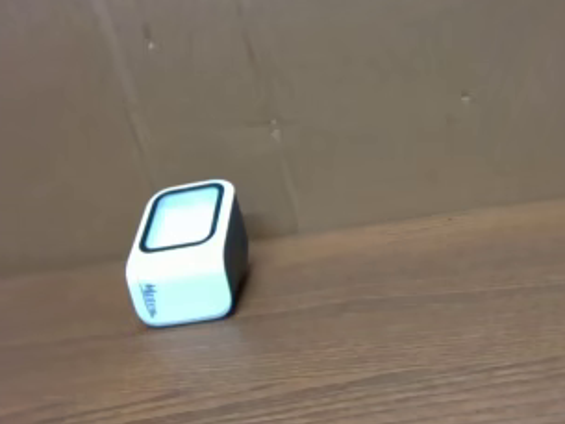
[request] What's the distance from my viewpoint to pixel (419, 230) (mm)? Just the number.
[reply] 596
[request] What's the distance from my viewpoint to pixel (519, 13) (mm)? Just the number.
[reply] 537
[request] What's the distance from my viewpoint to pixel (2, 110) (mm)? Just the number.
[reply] 701
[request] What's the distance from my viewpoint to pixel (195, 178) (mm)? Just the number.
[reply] 675
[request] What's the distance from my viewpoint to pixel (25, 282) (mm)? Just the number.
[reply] 741
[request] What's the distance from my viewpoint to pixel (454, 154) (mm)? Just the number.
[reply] 597
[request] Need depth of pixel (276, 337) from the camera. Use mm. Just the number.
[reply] 480
